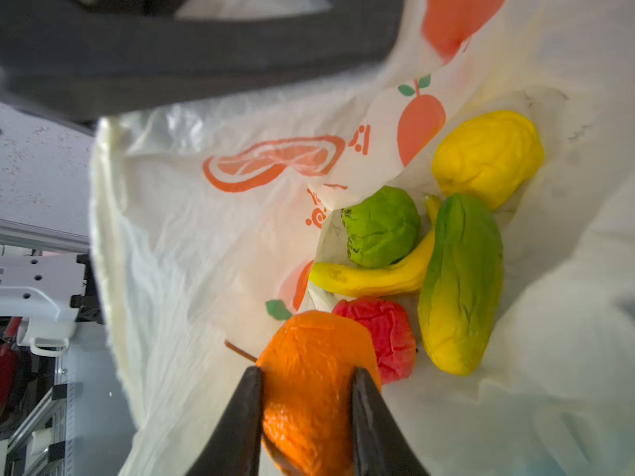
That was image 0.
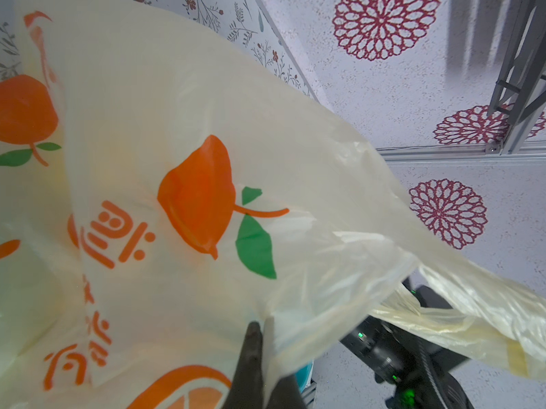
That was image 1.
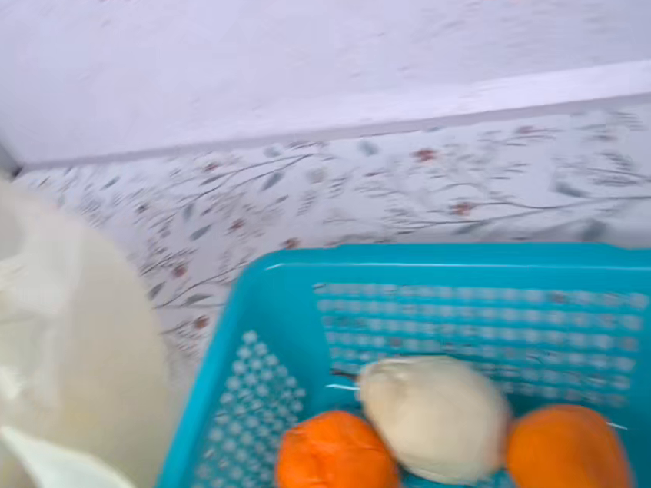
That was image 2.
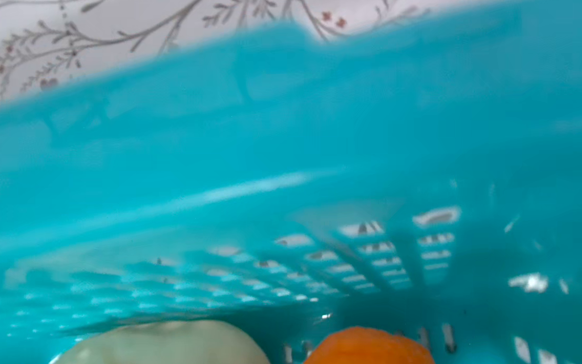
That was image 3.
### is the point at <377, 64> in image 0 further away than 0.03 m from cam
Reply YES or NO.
YES.

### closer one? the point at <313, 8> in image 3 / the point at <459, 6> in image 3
point at <459, 6> in image 3

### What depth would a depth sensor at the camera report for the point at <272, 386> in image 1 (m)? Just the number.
0.064

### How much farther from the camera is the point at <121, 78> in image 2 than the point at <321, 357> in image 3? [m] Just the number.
0.538

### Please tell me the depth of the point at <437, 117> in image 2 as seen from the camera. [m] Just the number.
0.578

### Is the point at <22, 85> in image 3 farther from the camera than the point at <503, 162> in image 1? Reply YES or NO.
NO.

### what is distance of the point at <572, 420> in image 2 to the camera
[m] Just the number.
0.290

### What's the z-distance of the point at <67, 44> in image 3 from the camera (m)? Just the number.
0.197

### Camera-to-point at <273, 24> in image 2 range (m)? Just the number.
0.550

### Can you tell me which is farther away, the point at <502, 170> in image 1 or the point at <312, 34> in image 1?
point at <502, 170> in image 1

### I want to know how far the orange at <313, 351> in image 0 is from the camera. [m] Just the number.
0.086

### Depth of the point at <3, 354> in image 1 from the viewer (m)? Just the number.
0.116

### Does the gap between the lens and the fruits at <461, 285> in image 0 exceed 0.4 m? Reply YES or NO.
NO.

